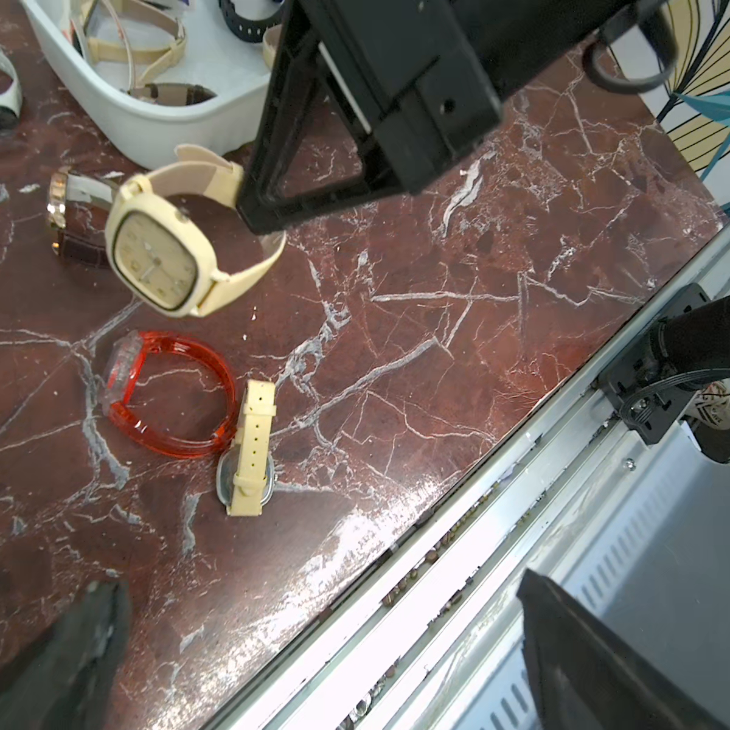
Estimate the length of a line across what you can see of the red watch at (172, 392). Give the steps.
Physical size ≈ 6.8 cm
Endpoints: (154, 451), (190, 338)
Size in pixels = √((190 − 154)² + (451 − 338)²) = 119 px
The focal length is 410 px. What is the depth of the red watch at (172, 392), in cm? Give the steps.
Distance from the camera = focal length × physical size / size in pixels = 410 × 6.8 / 119 = 23.4 cm
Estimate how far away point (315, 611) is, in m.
0.242
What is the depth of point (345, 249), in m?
0.321
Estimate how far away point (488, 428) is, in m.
0.315
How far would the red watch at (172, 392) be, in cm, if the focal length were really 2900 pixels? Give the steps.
Distance from the camera = focal length × physical size / size in pixels = 2900 × 6.8 / 119 = 165.7 cm
